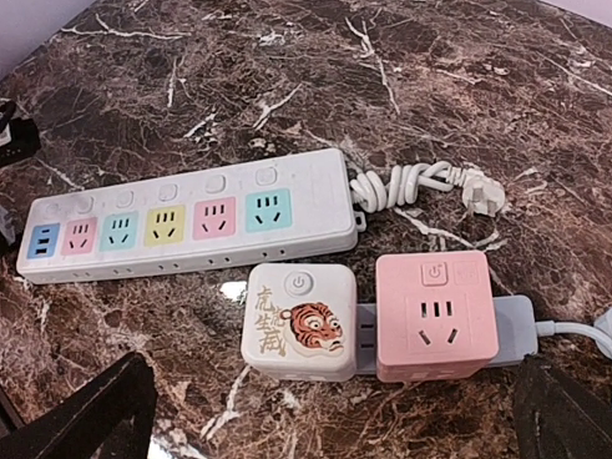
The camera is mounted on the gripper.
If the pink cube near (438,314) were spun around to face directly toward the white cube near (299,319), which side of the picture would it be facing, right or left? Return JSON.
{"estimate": "left"}
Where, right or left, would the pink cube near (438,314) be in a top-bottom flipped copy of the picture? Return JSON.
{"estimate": "right"}
